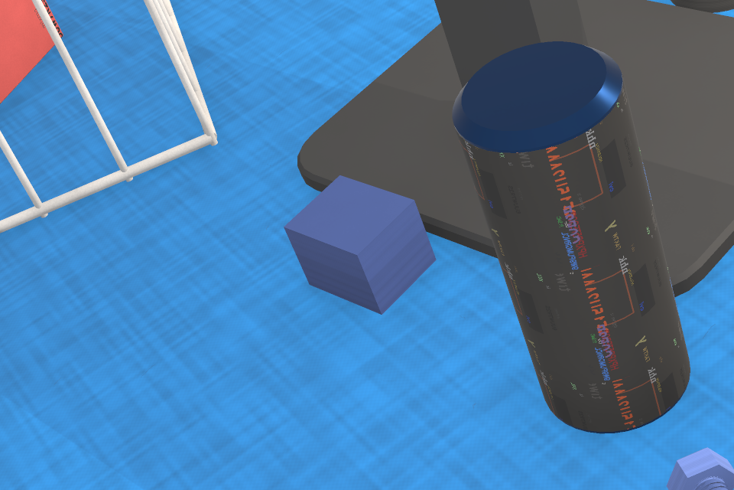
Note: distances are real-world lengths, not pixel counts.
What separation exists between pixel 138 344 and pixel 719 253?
0.809 ft

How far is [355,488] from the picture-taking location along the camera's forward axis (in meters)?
0.519

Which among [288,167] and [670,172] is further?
[288,167]

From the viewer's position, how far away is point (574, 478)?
49.1cm

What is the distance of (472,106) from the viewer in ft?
1.434

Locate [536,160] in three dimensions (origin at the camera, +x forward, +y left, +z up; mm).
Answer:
(422, -50, 25)

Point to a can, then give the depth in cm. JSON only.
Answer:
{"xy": [576, 233], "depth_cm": 43.9}

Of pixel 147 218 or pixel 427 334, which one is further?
pixel 147 218

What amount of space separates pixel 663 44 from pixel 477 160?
247 mm

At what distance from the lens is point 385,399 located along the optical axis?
21.58 inches

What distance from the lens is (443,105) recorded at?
2.190 ft

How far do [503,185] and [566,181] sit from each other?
1.9 cm

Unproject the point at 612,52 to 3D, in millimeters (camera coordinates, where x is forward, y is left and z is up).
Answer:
(658, -112, 88)

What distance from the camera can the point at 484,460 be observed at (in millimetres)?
510

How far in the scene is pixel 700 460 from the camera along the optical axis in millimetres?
457

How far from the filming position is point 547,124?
1.374 ft

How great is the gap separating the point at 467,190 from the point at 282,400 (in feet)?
0.405

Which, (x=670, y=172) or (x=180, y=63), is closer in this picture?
(x=670, y=172)
